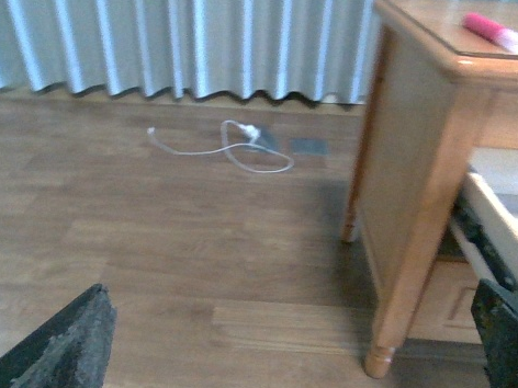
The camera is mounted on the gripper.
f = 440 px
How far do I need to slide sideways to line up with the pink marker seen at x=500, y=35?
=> right: 23.9 centimeters
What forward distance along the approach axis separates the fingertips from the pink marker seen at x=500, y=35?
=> 37.0 centimeters
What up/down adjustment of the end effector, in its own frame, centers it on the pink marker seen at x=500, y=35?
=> up: 0.7 centimeters
